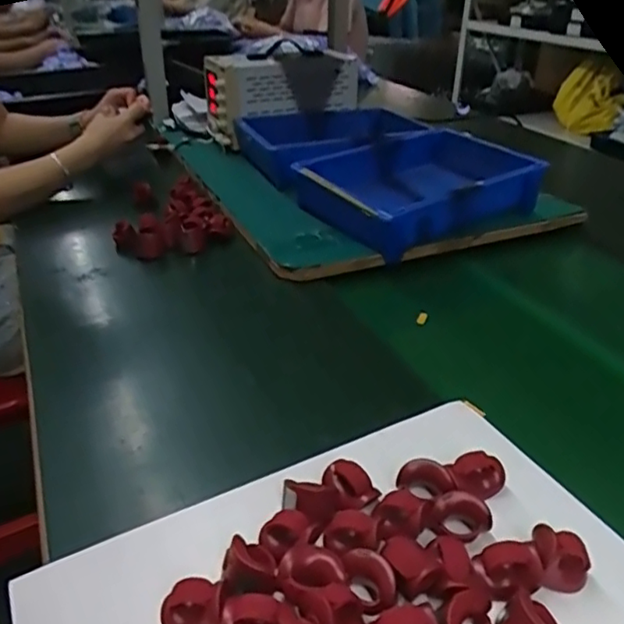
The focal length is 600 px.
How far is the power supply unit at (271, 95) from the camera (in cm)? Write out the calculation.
Endpoints: (206, 100), (357, 91)
Real size ≈ 27.7 cm
Size in pixels = √((357 − 206)² + (100 − 91)²) = 151 px
Depth = focal length × real size / size in pixels = 600 × 27.7 / 151 = 110.1 cm
